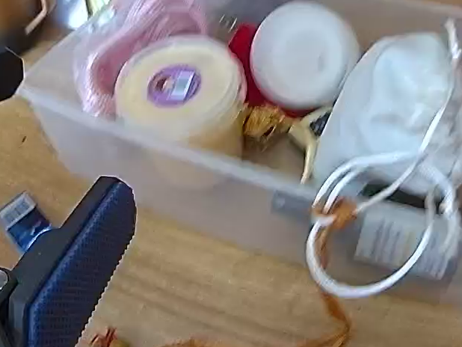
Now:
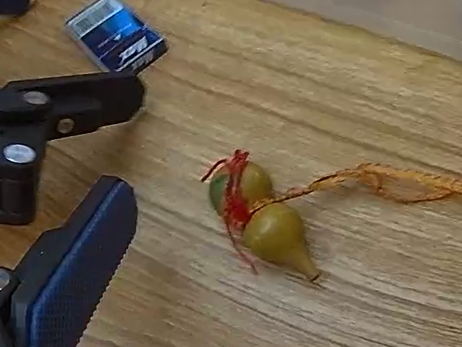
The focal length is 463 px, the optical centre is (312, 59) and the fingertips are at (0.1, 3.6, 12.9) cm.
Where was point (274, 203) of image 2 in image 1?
out of view
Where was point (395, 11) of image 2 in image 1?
[228, 216]
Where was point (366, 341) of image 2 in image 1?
out of view
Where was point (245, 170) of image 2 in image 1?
[111, 343]
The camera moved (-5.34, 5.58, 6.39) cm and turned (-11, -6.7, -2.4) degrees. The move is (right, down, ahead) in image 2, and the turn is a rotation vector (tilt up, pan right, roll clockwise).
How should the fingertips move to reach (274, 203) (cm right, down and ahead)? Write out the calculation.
In image 1: out of view, so can't triangulate
Depth by eye ≈ 12.6 cm
Right of the camera = (x - centre x) * depth / focal length = (274 - 312) * 12.6 / 463 = -1.0 cm
Down from the camera = (y - centre y) * depth / focal length = (203 - 59) * 12.6 / 463 = 3.9 cm
Offset = (right, down, depth) - fingertips = (-1.0, 3.9, 12.6) - (0.1, 3.6, 12.9) = (-1.1, 0.3, -0.3) cm
Between the fingers? yes
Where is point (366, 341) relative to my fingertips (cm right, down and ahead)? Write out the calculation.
In image 1: out of view, so can't triangulate
Depth by eye ≈ 11.0 cm
Right of the camera ≈ 1.5 cm
Down from the camera ≈ 7.8 cm
Offset = (right, down, depth) - fingertips = (1.5, 7.8, 11.0) - (0.1, 3.6, 12.9) = (1.4, 4.2, -1.9) cm
Between the fingers? no
